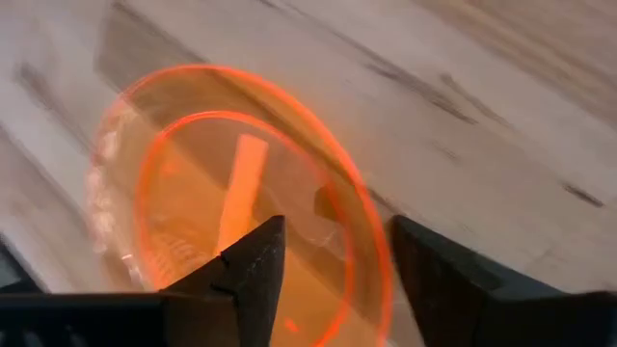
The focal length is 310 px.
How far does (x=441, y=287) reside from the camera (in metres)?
0.076

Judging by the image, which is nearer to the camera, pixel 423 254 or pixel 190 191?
pixel 423 254

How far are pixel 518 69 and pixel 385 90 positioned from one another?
3.9 centimetres

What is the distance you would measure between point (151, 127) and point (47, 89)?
9.3 centimetres

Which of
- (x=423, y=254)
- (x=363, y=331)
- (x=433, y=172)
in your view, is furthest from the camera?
(x=363, y=331)

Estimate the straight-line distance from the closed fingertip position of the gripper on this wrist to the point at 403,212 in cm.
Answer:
2.2

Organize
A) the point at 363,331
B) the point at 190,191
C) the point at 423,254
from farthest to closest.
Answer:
the point at 190,191 → the point at 363,331 → the point at 423,254

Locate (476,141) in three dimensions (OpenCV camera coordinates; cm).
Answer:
(5.1, -1.0, 9.8)

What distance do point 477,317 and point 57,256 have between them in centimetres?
27.8

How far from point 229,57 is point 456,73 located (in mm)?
88

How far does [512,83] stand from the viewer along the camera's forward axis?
91 mm

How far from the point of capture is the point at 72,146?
0.191m

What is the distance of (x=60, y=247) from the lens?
0.223 metres

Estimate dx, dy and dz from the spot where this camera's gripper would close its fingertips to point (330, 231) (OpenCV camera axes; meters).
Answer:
(-0.004, 0.005, 0.016)

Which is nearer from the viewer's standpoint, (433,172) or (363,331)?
(433,172)

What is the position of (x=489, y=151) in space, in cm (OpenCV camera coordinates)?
(5.5, -0.7, 9.8)

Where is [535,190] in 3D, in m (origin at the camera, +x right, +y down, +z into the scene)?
(0.067, 0.005, 0.094)

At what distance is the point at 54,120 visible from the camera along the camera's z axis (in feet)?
0.638

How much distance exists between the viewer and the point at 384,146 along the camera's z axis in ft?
0.364

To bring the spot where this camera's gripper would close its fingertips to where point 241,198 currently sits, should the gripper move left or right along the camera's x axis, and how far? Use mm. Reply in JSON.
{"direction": "left", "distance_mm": 44}

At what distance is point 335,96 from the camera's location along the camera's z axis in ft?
0.376

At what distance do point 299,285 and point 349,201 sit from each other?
0.046 m

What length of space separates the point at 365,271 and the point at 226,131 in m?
0.084

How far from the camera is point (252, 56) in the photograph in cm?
12.6

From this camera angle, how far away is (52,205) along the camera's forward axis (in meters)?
0.216

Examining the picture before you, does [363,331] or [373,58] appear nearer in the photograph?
[373,58]

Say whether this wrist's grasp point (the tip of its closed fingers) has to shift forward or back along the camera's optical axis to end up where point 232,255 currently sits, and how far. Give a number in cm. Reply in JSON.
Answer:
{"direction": "back", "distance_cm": 3.7}
